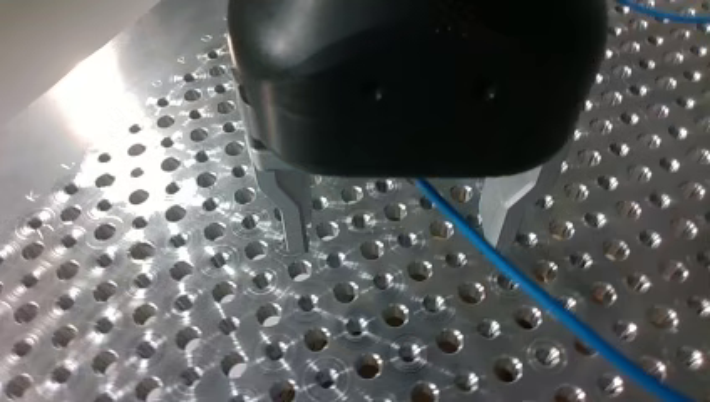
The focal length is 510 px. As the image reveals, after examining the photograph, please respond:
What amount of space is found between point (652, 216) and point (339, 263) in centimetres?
12.2

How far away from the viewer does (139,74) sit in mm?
265

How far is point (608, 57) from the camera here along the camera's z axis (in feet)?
0.821

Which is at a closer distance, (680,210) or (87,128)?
(680,210)

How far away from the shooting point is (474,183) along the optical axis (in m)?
0.210

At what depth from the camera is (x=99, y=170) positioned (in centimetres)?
22.8

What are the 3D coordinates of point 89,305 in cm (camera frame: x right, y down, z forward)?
(-10.0, 3.3, 18.9)

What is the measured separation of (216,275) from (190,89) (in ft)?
0.364

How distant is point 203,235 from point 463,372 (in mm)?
112

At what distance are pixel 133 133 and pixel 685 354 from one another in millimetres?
241

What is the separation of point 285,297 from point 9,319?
0.102 m

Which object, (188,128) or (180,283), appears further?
(188,128)

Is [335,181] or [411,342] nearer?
[411,342]

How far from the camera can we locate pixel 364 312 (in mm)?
180

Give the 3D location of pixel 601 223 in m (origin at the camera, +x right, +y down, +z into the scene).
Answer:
(0.093, 0.003, 0.197)

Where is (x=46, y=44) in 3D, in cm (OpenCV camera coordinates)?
(-18.1, -9.9, 29.3)

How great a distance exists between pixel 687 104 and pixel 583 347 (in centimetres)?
13.5

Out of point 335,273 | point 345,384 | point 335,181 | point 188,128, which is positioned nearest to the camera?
point 345,384

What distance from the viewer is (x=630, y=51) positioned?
0.828ft

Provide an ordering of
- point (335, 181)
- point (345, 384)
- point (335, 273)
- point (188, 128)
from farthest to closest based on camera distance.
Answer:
point (188, 128) → point (335, 181) → point (335, 273) → point (345, 384)

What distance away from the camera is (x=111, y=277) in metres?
0.195

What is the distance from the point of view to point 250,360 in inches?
6.81

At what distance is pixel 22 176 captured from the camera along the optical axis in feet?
0.749
